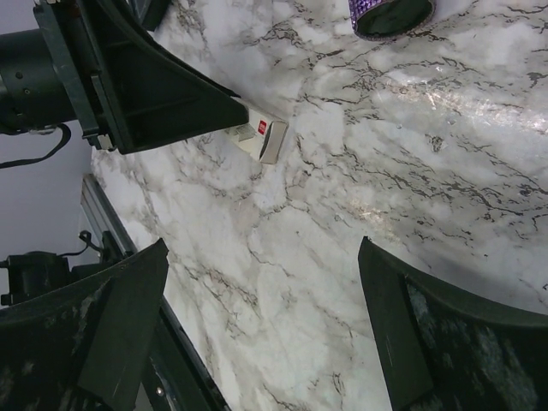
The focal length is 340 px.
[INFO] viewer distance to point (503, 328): 2.2in
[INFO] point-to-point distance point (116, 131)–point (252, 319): 6.8in
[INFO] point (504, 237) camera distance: 5.4in
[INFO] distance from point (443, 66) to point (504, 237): 3.2in
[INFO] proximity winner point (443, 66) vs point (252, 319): point (443, 66)
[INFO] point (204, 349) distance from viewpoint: 13.1in
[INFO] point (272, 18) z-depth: 9.5in
